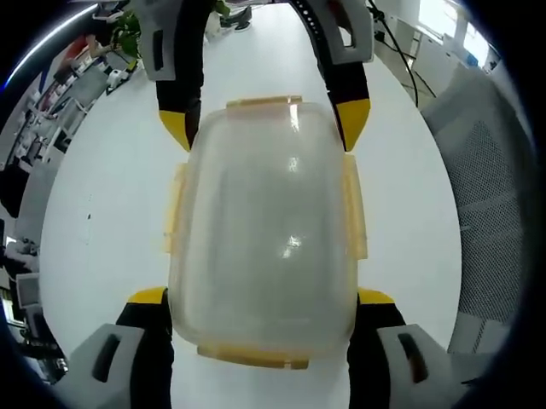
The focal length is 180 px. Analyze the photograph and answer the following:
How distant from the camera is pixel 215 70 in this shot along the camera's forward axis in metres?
0.29

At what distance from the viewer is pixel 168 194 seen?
0.20 m

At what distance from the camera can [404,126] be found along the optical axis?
189 mm

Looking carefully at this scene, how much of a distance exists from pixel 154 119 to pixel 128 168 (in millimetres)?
104

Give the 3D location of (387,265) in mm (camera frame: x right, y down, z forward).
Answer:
(115, 57, 140)

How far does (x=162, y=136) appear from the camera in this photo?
23.5 cm

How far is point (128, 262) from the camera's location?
0.17m

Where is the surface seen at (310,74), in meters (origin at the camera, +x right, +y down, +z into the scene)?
(0.072, -0.225, 0.243)

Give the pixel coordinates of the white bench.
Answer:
(111,196)

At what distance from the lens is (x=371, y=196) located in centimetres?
16.4

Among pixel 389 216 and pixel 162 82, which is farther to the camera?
pixel 389 216

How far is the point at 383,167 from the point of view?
0.17 m

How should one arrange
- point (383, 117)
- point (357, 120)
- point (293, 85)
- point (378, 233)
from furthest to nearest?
point (293, 85) > point (383, 117) > point (378, 233) > point (357, 120)

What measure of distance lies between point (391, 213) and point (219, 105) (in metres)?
0.27

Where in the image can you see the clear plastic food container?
(265, 230)

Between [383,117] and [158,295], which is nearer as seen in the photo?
[158,295]

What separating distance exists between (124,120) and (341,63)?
46.2 centimetres

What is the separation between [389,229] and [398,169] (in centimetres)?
7.6

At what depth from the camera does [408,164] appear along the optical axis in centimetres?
17.0
